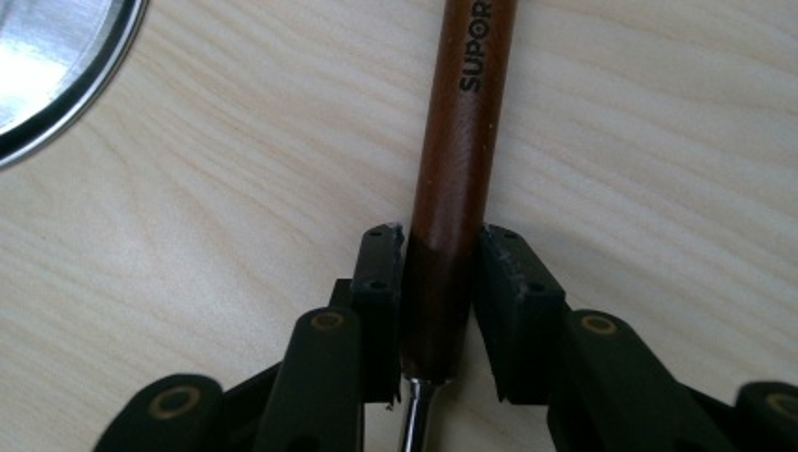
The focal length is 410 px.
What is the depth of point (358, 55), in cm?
11.7
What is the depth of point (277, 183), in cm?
11.7
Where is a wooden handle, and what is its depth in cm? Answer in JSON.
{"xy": [477, 21], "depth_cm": 8.3}
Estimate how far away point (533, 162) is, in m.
0.112
